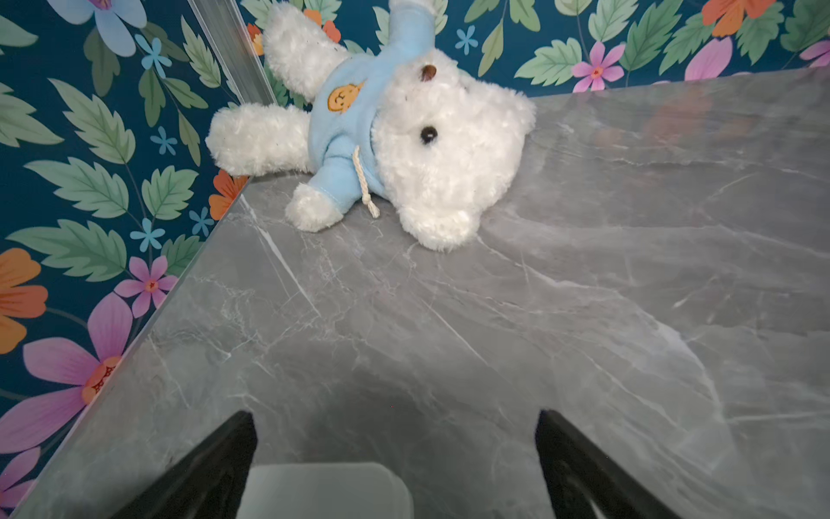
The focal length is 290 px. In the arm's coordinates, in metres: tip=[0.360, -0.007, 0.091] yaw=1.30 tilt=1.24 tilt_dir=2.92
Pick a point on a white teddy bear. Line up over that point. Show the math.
White teddy bear: pixel (410, 132)
Spot straight below the gripper: (423, 473)
Offset right in the image ≈ 0.010 m (as if seen from straight overhead; perspective puts the point's pixel left of the landing spot)
Offset up in the image ≈ 0.178 m
Image right, in the arm's axes = (cos(yaw), sin(yaw)) = (cos(1.30), sin(1.30)) = (0.267, 0.964)
Image up, in the arm's axes = (-sin(yaw), cos(yaw)) = (-0.964, 0.267)
Move = offset right × image right + offset up × image up = 0.010 × (0.267, 0.964) + 0.178 × (-0.964, 0.267) = (-0.169, 0.057) m
Goal = tip + move = (0.360, -0.007) + (-0.169, 0.057) = (0.191, 0.050) m
Distance to move = √((-0.169)² + 0.057²) = 0.178 m
Already lined up (within 0.02 m)? 0.178 ≥ 0.02, so no
